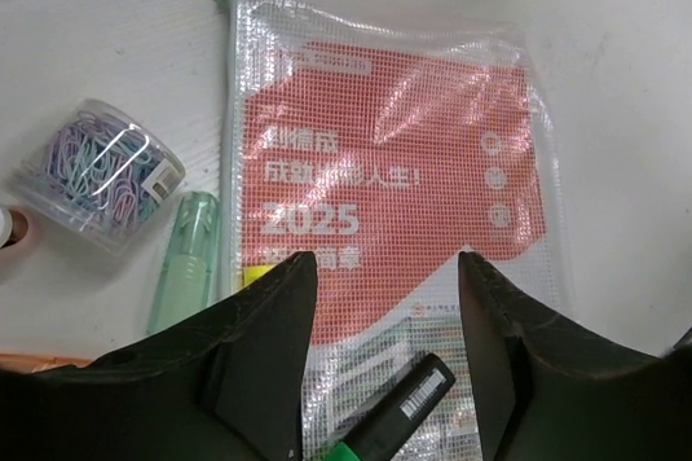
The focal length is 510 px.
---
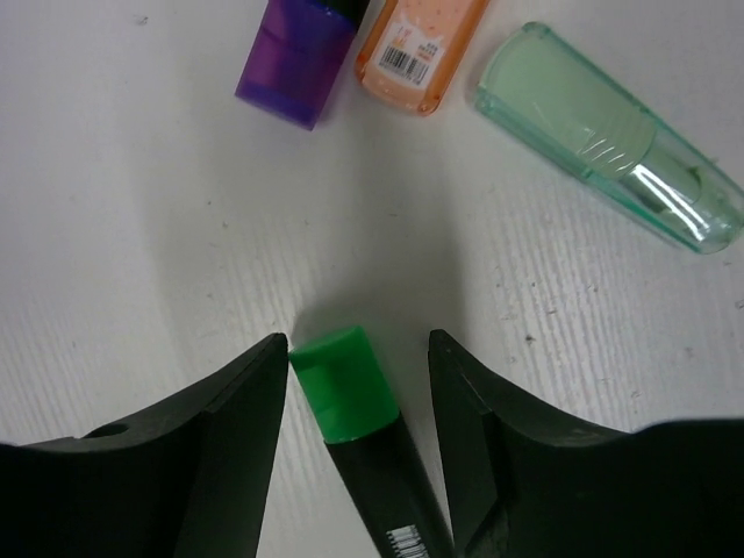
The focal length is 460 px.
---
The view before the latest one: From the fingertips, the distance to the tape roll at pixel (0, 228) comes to 7.1 in.
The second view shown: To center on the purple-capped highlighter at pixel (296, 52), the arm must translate left.
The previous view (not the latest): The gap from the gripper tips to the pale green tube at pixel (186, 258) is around 6.3 in.
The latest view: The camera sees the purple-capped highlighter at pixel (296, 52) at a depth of 5.1 in.
